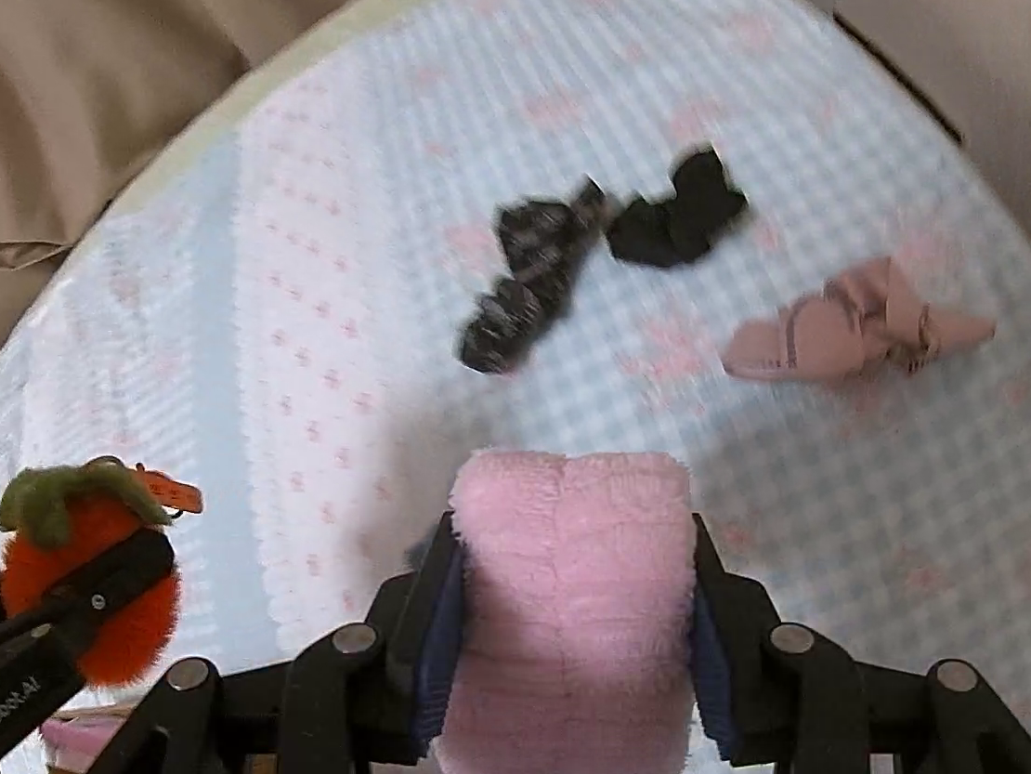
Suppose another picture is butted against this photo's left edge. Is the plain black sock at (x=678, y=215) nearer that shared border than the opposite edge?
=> no
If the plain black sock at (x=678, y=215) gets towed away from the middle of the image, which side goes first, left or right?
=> right
